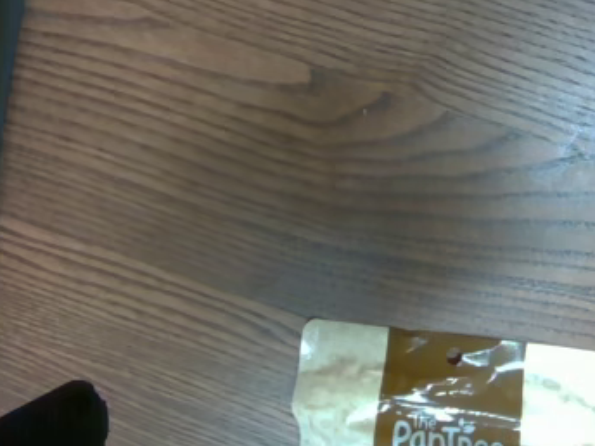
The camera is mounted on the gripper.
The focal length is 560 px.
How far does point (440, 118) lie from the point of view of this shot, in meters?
0.257 m
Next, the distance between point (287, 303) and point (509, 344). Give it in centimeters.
11.4 cm
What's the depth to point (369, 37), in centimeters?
25.9 cm
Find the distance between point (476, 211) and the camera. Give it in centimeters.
26.1 cm
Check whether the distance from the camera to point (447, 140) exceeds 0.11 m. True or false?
true
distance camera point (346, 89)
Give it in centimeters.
26.7 cm
